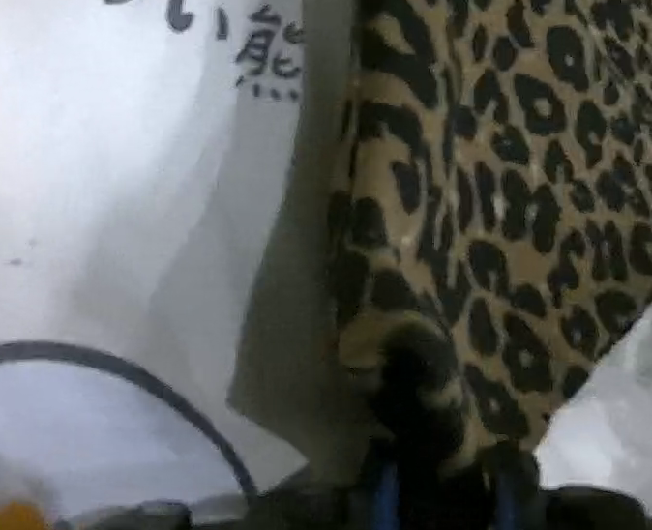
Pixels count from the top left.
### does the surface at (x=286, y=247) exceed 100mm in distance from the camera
yes

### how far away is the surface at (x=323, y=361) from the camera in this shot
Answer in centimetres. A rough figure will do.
From where the picture was taken, the surface at (x=323, y=361) is about 18cm away.

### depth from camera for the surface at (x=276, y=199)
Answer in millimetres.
The surface at (x=276, y=199) lies at roughly 178mm from the camera.

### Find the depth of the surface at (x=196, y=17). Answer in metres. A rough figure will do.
Along the camera's viewing axis, the surface at (x=196, y=17) is 0.17m out.

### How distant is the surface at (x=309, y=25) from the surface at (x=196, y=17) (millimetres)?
The direct distance between the surface at (x=196, y=17) and the surface at (x=309, y=25) works out to 36mm.

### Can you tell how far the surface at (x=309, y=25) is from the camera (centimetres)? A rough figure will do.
The camera sees the surface at (x=309, y=25) at a depth of 19cm.

